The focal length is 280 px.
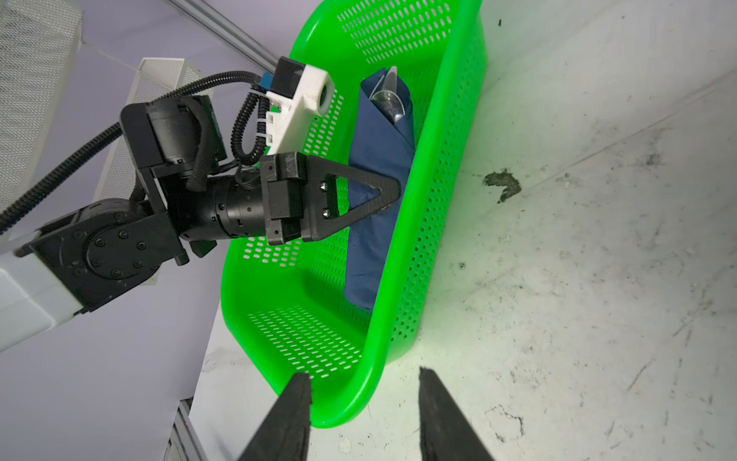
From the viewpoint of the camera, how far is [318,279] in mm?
373

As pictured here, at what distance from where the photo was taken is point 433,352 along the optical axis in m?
0.252

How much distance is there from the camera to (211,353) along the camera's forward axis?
548mm

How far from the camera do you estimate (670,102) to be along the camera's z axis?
184 mm

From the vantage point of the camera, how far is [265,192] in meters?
0.214

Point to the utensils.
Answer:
(392, 94)

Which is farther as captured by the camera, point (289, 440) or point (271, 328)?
point (271, 328)

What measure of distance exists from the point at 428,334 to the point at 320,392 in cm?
10.4

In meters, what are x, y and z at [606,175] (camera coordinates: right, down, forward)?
(0.162, -0.035, 0.197)

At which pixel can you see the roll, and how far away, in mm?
(376, 249), 251 mm

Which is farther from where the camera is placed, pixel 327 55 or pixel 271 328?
pixel 327 55

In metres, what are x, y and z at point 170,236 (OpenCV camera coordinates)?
(-0.157, 0.004, 0.220)

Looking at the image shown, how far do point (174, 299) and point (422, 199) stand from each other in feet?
1.934

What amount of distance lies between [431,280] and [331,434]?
191mm

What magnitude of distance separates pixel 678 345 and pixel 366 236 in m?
0.200

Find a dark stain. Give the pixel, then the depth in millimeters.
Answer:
(501, 183), 244 millimeters

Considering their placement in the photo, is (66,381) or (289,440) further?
(66,381)

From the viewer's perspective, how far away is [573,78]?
0.225 meters

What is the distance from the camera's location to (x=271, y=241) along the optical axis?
21.4 cm

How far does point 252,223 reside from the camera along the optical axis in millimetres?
239
